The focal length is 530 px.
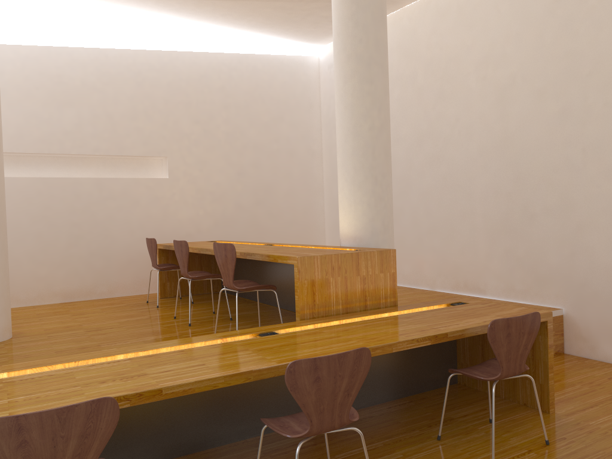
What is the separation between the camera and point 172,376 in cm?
211

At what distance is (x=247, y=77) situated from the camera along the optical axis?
6.97 meters

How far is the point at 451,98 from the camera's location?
542 centimetres

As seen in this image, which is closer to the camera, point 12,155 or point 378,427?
point 378,427

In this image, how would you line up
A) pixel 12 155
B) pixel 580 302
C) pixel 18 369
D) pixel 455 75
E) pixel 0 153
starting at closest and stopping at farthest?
1. pixel 18 369
2. pixel 0 153
3. pixel 580 302
4. pixel 455 75
5. pixel 12 155

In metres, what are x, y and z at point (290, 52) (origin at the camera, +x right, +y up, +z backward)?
(-0.21, 2.48, -7.44)

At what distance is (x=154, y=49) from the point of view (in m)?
6.48

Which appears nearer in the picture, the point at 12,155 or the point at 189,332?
the point at 189,332

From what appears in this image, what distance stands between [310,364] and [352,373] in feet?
0.68

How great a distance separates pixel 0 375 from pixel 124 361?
497mm

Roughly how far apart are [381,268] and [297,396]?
1652 mm

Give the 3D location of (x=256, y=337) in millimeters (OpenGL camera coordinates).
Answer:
(-268, -578, -2841)

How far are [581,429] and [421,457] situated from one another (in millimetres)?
972

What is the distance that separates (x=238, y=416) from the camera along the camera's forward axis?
2912 mm

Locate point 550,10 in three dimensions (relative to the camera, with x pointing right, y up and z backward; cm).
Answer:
(204, 183, -443)

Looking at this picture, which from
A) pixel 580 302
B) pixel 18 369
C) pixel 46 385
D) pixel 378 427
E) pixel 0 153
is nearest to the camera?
pixel 46 385

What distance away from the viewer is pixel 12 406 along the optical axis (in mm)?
1816

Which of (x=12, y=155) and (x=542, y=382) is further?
(x=12, y=155)

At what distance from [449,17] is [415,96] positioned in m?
0.87

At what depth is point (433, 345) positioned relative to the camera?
3.64 m

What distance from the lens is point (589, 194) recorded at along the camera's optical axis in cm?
421

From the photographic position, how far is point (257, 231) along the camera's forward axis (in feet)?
23.1

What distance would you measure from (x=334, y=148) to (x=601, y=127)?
3719mm
